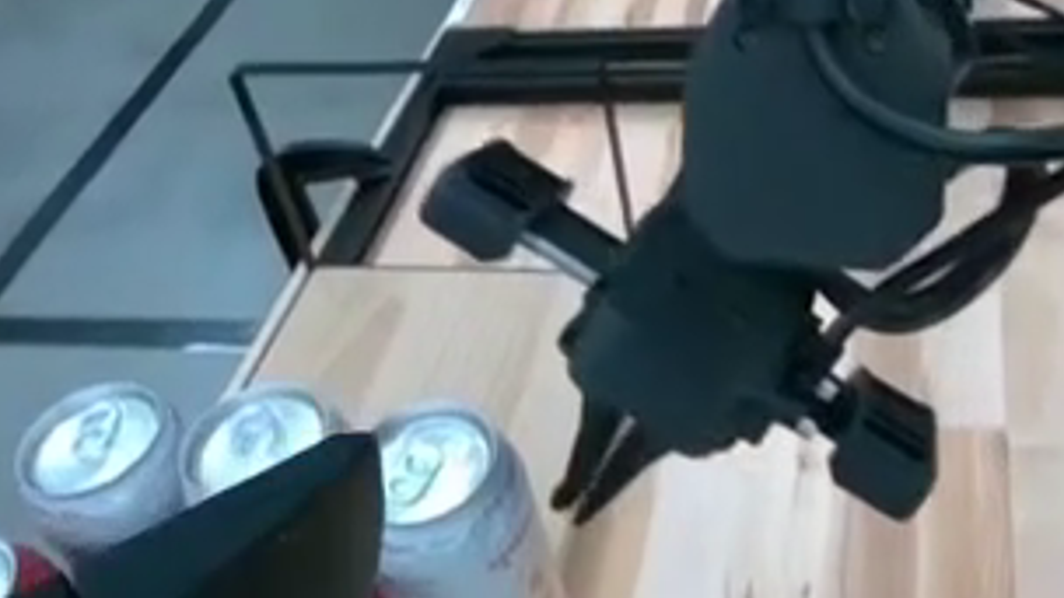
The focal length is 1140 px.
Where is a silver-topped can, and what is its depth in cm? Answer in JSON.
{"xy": [274, 417], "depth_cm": 42.0}
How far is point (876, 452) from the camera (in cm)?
34.8
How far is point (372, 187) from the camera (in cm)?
77.6
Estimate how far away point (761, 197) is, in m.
0.260
